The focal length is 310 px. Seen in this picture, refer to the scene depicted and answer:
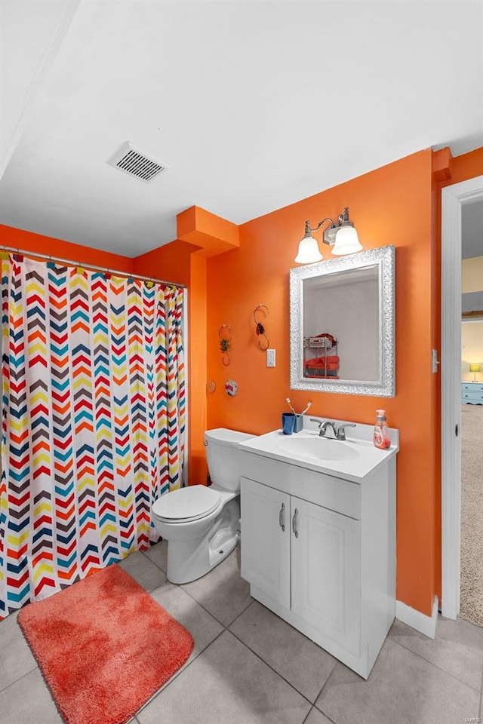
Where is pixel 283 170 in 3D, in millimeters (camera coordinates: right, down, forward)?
(227, -1035, 1696)

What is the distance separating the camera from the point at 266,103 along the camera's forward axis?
1.25 meters

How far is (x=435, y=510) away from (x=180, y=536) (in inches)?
54.0

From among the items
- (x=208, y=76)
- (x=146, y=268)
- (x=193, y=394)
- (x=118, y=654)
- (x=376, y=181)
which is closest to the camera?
(x=208, y=76)

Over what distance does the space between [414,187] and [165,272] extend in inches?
78.4

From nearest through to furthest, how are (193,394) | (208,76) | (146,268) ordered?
(208,76), (193,394), (146,268)

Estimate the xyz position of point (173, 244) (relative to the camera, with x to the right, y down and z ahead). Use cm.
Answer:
(-59, -101, 271)

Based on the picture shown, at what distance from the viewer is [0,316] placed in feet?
5.77

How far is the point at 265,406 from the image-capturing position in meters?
2.22

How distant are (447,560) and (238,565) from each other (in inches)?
46.0

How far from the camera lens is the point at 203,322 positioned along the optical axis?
264 centimetres

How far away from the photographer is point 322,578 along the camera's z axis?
1.39m

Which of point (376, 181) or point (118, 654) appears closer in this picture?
point (118, 654)

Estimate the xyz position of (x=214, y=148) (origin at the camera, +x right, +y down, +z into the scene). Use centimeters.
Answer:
(-13, -103, 152)

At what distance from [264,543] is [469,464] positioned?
3206 mm

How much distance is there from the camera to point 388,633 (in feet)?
4.95

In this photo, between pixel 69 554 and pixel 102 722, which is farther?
pixel 69 554

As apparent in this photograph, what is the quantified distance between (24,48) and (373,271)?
5.13 ft

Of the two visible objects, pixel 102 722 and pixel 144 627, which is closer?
pixel 102 722

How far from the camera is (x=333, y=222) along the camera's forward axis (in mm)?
1830

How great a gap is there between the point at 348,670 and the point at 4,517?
1.83 m

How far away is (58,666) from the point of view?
1349 mm

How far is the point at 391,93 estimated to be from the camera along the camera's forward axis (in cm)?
121
